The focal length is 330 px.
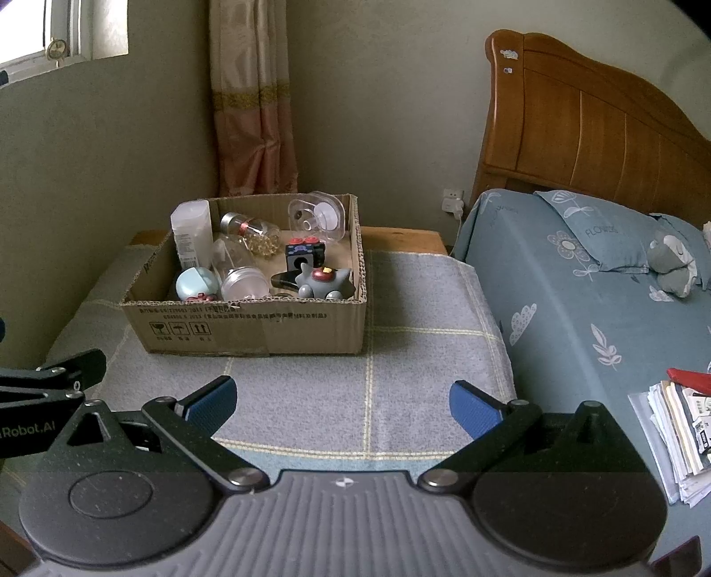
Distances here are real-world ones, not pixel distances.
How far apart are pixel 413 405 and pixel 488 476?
0.867ft

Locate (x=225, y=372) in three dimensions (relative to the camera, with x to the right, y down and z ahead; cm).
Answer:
(-12.2, 7.1, 32.4)

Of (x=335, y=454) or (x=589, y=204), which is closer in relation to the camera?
(x=335, y=454)

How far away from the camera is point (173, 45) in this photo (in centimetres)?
53.6

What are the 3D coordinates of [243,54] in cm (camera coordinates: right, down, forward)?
(-26.5, -65.9, 65.7)

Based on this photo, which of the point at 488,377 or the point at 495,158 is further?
the point at 495,158

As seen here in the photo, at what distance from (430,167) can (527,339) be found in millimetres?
806

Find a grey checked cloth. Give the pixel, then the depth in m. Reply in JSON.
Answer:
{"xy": [400, 355], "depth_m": 0.350}

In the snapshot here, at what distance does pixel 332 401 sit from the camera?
1.004ft

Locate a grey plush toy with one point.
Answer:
[671, 262]

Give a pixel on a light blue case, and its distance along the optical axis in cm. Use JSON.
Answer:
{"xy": [196, 283], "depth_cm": 36.2}

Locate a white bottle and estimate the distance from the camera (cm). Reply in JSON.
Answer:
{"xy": [192, 233], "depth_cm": 37.0}

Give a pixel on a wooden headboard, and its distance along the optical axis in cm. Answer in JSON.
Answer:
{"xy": [578, 120], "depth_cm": 83.7}

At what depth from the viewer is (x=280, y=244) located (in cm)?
47.4

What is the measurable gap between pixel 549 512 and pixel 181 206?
1.496ft

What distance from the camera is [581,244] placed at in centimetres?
77.8

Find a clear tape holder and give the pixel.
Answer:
(318, 218)

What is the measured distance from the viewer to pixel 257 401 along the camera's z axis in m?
0.301

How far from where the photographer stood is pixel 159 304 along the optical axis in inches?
11.14

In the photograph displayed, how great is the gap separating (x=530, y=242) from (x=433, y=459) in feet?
2.372

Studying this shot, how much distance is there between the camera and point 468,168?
1175mm

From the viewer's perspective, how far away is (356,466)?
25.9cm

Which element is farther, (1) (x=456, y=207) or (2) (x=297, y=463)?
(1) (x=456, y=207)
